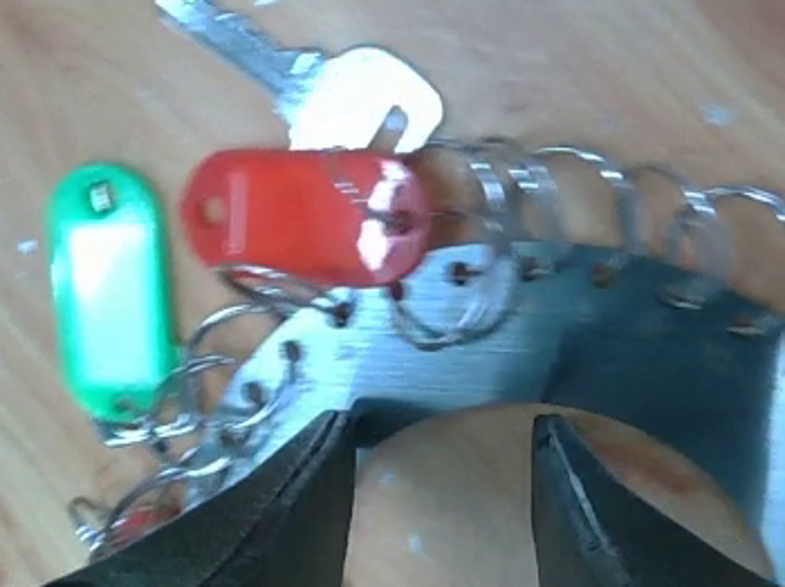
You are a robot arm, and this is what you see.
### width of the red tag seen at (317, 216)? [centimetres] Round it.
2 centimetres

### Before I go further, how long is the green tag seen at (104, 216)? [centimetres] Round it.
5 centimetres

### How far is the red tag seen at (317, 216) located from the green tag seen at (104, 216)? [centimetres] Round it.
5 centimetres

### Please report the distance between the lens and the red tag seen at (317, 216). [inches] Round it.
6 inches

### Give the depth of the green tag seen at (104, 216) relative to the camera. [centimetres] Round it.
16 centimetres

